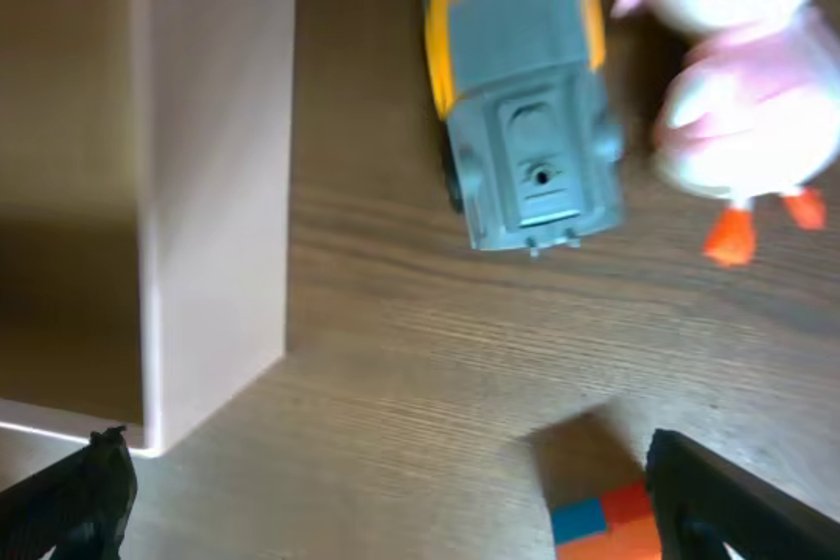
### For alignment with the pink rounded toy seen at (763, 106), what lateral step should the arm take?
11.9 cm right

### Compute the distance along the gripper's forward axis from the finger tips to the pink rounded toy seen at (763, 106).
9.2 cm

